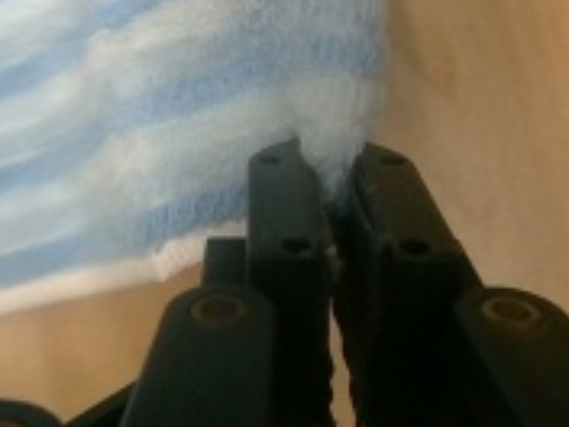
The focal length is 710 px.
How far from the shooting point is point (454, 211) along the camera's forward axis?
0.179 m

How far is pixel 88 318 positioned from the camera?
0.539 ft

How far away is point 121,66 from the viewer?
0.498 feet

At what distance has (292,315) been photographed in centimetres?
8.0

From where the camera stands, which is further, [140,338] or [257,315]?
[140,338]

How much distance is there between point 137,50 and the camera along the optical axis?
151 millimetres

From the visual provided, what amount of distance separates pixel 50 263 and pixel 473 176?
0.105 m

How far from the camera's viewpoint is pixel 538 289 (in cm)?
18.9

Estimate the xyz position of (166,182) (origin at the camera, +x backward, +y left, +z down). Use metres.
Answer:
(-0.157, 0.027, -0.007)

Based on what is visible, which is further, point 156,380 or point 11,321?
point 11,321

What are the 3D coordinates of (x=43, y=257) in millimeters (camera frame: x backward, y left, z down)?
(-160, 55, 10)

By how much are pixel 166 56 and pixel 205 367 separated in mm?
100

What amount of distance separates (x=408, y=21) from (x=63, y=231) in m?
0.095

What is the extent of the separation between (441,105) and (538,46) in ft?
0.096

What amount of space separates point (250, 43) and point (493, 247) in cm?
8.4

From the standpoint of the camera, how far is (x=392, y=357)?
3.18 inches

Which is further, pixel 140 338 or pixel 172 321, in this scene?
pixel 140 338

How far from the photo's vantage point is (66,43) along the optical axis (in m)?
0.151

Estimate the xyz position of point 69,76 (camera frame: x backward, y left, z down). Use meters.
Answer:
(-0.153, 0.048, -0.031)

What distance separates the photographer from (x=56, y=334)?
0.163 metres
